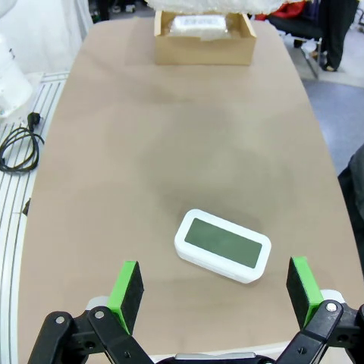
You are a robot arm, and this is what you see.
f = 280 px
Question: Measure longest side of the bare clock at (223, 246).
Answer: Maybe 13.6 cm.

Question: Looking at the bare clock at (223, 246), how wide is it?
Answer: Around 7.6 cm, I'd say.

